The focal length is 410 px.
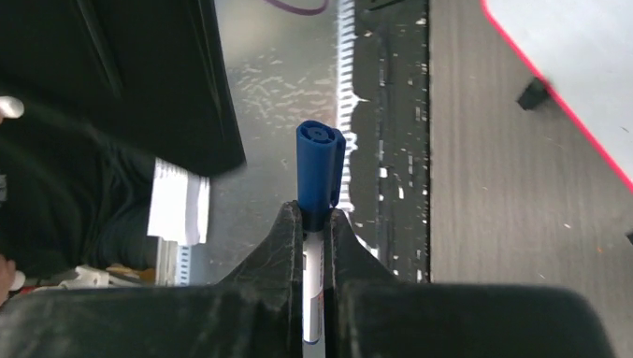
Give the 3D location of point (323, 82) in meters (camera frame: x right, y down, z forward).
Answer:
(0.009, -0.132, 0.551)

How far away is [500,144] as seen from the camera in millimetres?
386

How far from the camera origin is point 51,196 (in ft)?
3.185

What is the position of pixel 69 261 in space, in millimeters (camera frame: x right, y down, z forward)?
(-594, 198, 985)

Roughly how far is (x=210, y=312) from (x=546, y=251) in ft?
1.242

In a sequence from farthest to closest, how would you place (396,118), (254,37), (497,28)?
(254,37), (396,118), (497,28)

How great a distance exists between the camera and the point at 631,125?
10.79 inches

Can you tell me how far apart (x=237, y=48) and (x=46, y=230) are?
66.2 centimetres

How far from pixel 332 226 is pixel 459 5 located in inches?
15.48

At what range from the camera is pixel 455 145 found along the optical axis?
41.7cm

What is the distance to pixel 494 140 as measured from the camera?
1.279ft

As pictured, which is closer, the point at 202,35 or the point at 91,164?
the point at 202,35

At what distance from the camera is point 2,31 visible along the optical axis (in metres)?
0.075

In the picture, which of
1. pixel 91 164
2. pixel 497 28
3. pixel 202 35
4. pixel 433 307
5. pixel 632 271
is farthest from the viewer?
pixel 91 164

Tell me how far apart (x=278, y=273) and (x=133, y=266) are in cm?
99.4

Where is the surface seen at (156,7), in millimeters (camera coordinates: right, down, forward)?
(-33, -36, 83)

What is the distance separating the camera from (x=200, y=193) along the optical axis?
0.716 m

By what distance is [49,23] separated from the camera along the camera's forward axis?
77 mm

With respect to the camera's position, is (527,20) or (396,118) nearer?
(527,20)

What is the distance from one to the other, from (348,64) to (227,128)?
45.0cm

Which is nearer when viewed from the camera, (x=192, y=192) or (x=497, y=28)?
(x=497, y=28)

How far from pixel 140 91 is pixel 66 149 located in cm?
109.1

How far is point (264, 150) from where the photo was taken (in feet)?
2.048
